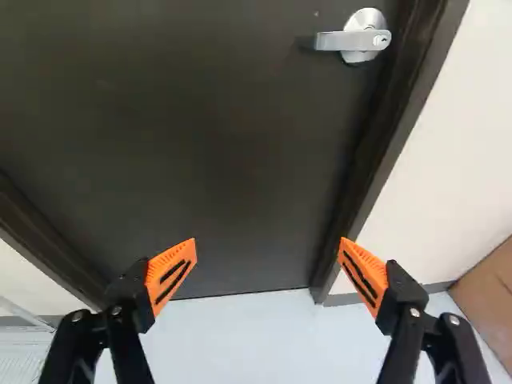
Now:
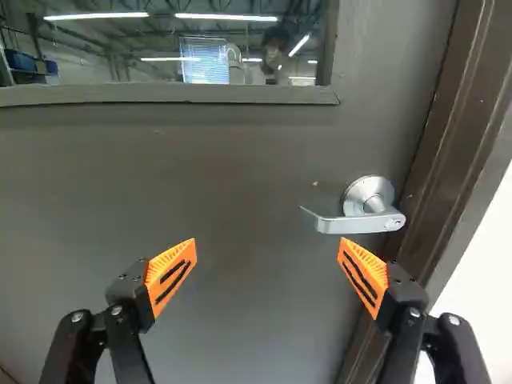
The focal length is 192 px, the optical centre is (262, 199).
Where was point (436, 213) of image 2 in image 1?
[418, 36]
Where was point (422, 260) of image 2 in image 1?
[403, 90]
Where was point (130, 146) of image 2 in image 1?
out of view
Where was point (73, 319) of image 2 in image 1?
on the gripper
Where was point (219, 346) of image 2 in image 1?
[233, 201]
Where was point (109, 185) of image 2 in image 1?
[132, 15]
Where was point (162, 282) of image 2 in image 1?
on the gripper
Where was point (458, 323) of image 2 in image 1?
on the gripper
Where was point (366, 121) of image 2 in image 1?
out of view
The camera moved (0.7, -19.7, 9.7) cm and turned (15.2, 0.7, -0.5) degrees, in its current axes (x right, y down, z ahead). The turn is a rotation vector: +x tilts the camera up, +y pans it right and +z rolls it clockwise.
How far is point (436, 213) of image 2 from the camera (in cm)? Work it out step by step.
Match in image 1: (418, 36)
Lens distortion: too large to triangulate
Depth by eye: about 27.3 cm
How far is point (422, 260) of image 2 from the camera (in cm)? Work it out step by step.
Match in image 1: (403, 90)
Lens distortion: small
Corrected for the turn = (403, 90) rotated by (-15.2, -0.7, 0.5) degrees = (386, 151)
Disparity in y = 151 - 260 = -109 px
Pixels from centre = 151 - 199 = -48 px
Depth = (focal length * move down - pixels from centre * move ahead) / disparity = (192 * (-19.7) - (-48) * 9.7) / (-109) = (-3782.4 - (-465.6)) / (-109) = -3316.8 / (-109) = 30.4 cm
